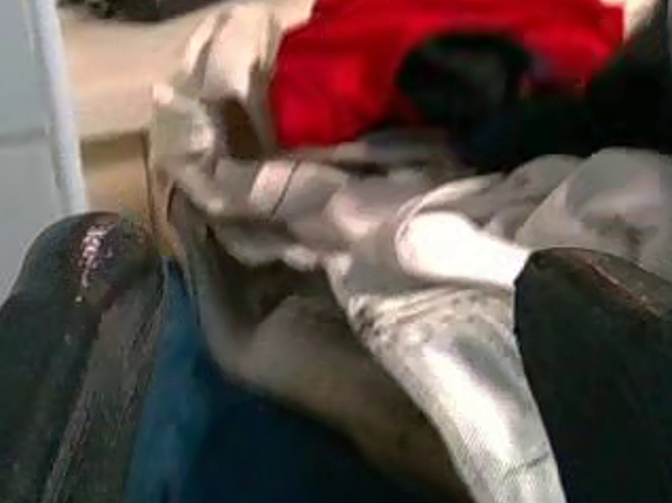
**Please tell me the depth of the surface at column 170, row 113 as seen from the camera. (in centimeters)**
39.3 centimeters.

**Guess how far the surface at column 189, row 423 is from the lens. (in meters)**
0.304 meters.

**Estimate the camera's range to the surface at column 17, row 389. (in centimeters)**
6.5 centimeters.

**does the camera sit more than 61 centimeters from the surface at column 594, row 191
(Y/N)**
N.

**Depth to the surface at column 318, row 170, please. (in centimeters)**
34.3 centimeters.

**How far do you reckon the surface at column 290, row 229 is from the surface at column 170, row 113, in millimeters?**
109 millimeters.

